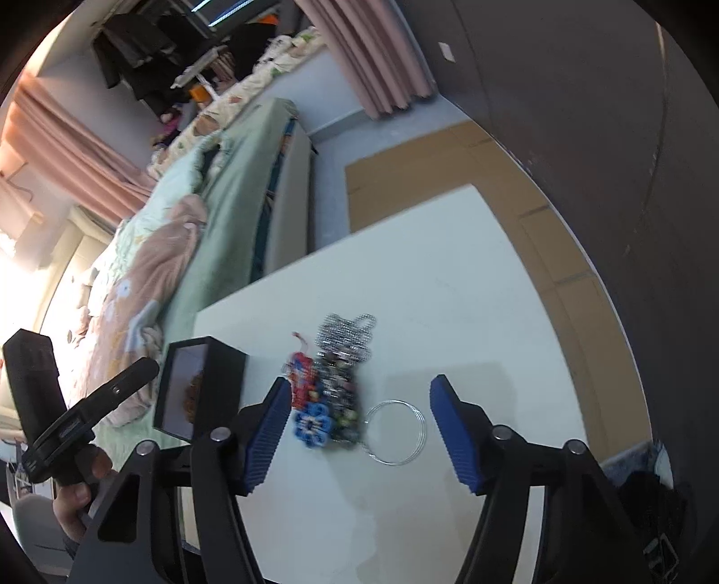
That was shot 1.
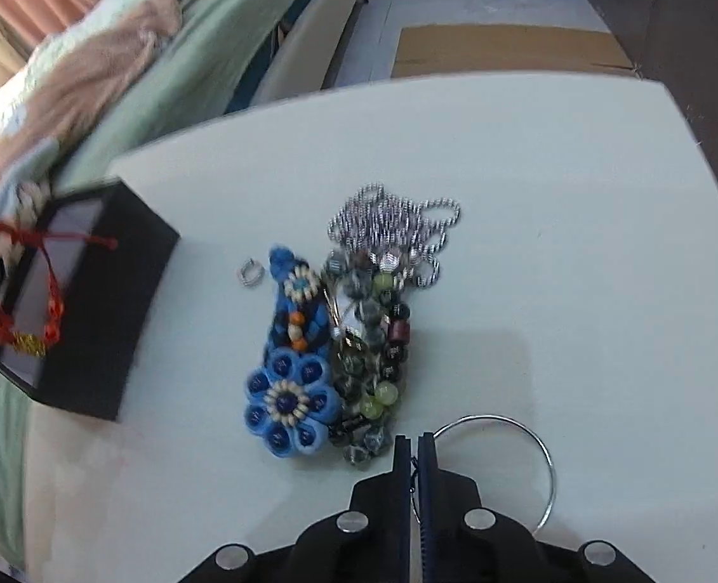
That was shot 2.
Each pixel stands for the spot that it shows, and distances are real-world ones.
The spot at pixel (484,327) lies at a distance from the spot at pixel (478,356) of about twelve millimetres.
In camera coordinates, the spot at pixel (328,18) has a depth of eight hundred fifty-seven millimetres.
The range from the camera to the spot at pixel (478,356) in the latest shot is one hundred forty-one millimetres.
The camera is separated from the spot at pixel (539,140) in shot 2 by one hundred seventy-six millimetres.
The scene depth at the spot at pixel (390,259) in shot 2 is one hundred sixty-eight millimetres.
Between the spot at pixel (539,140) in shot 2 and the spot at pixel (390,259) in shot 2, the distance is one hundred two millimetres.
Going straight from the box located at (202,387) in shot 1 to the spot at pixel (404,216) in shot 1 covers two hundred seventy-nine millimetres.
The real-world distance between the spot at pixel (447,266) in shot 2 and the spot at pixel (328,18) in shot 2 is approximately one thousand sixteen millimetres.
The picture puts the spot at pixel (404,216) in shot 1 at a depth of two hundred eighty-eight millimetres.
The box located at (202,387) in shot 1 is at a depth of two hundred thirty-nine millimetres.
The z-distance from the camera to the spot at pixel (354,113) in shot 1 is one thousand three hundred eighty-five millimetres.
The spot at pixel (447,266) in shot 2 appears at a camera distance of one hundred sixty-one millimetres.
